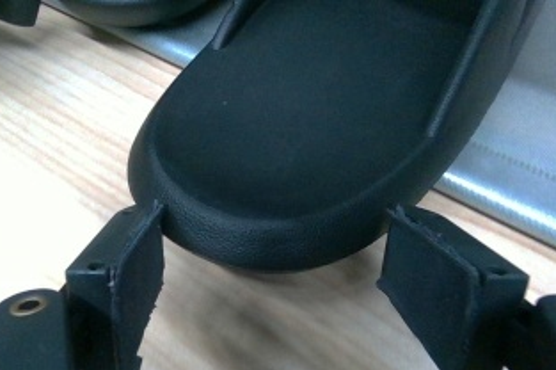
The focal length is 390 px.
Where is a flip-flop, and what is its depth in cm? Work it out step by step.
Pixel: (313, 121)
Opposite edges: (139, 135), (469, 135)
Size in pixels = 469 - 139 = 330 px
Actual size ≈ 9.6 cm
Distance from the camera = focal length × actual size / size in pixels = 390 × 9.6 / 330 = 11.3 cm
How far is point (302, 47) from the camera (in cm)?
15.0
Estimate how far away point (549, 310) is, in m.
0.06
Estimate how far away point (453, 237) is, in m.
0.08
